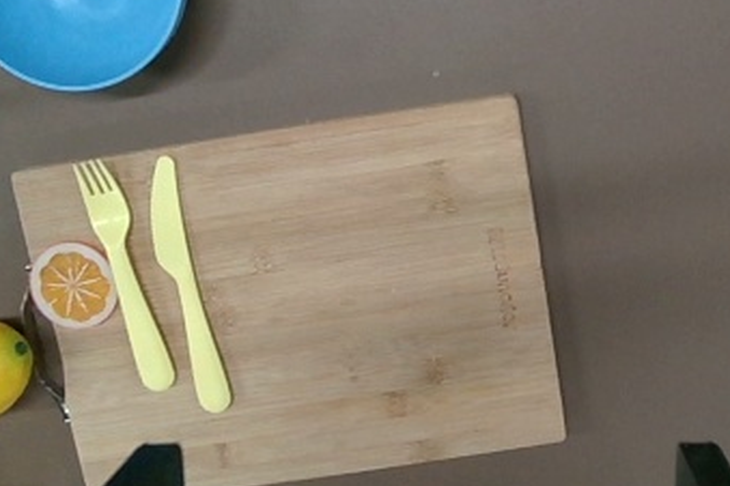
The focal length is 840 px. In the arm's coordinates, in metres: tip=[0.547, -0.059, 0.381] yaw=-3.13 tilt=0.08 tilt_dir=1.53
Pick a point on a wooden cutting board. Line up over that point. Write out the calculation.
Wooden cutting board: at (365, 246)
Spot straight below the gripper: (471, 143)
Offset right in the picture: about -0.070 m
Offset up in the picture: about -0.065 m
Picture right, in the arm's axes = (cos(yaw), sin(yaw)) = (cos(-3.13), sin(-3.13)) = (-1.000, -0.012)
Picture up, in the arm's axes = (-sin(yaw), cos(yaw)) = (0.012, -1.000)
Move = offset right * picture right + offset up * picture up = -0.070 * (-1.000, -0.012) + (-0.065) * (0.012, -1.000) = (0.069, 0.066) m
Goal = tip + move = (0.547, -0.059) + (0.069, 0.066) = (0.616, 0.007) m
Distance to move = sqrt(0.069^2 + 0.066^2) = 0.095 m
Lined up to begin with (within 0.02 m)? 0.095 >= 0.02, so no
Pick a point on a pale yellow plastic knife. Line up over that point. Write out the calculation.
Pale yellow plastic knife: at (169, 229)
Spot straight below the gripper: (471, 143)
Offset right in the picture: about -0.196 m
Offset up in the picture: about -0.050 m
Picture right, in the arm's axes = (cos(yaw), sin(yaw)) = (cos(-3.13), sin(-3.13)) = (-1.000, -0.012)
Picture up, in the arm's axes = (-sin(yaw), cos(yaw)) = (0.012, -1.000)
Move = offset right * picture right + offset up * picture up = -0.196 * (-1.000, -0.012) + (-0.050) * (0.012, -1.000) = (0.195, 0.052) m
Goal = tip + move = (0.547, -0.059) + (0.195, 0.052) = (0.742, -0.007) m
Distance to move = sqrt(0.195^2 + 0.052^2) = 0.202 m
Lined up to begin with (within 0.02 m)? 0.202 >= 0.02, so no
